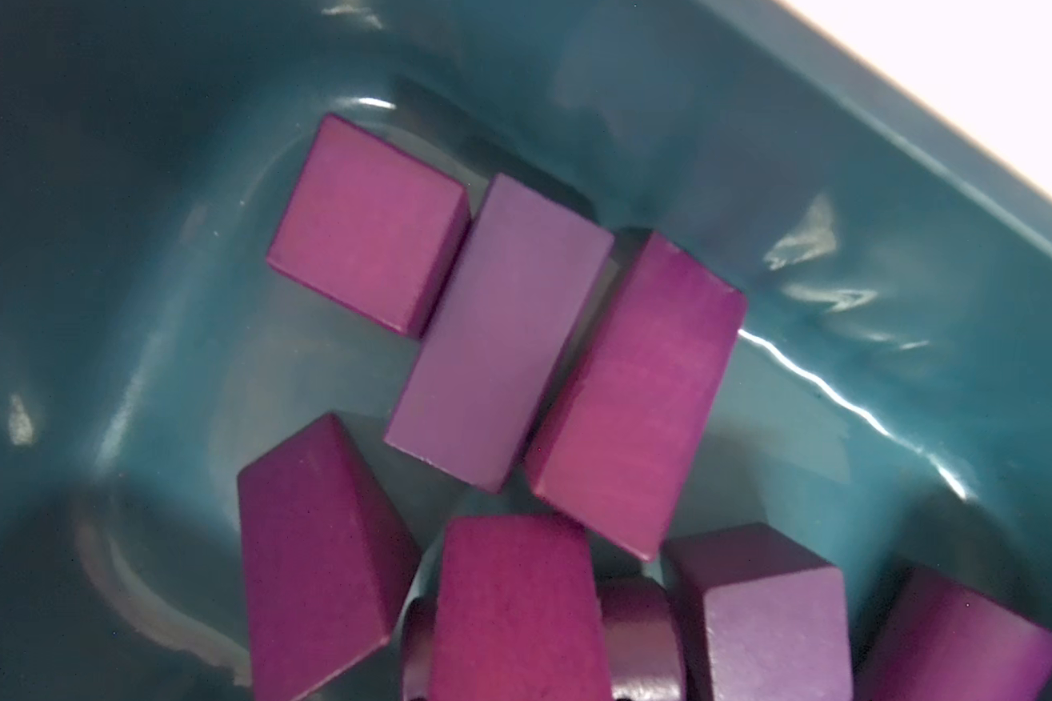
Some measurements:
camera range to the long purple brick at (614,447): 4.6 in
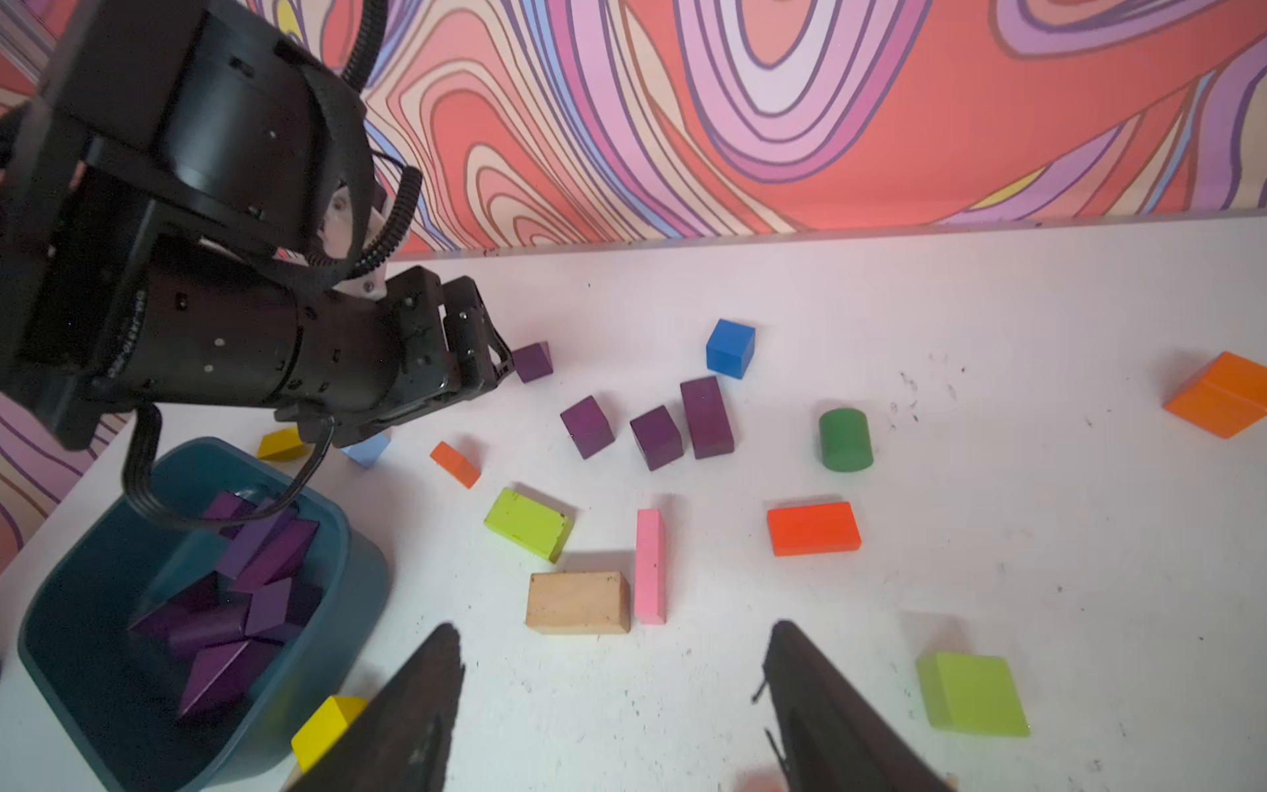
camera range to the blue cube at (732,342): 13.9 in
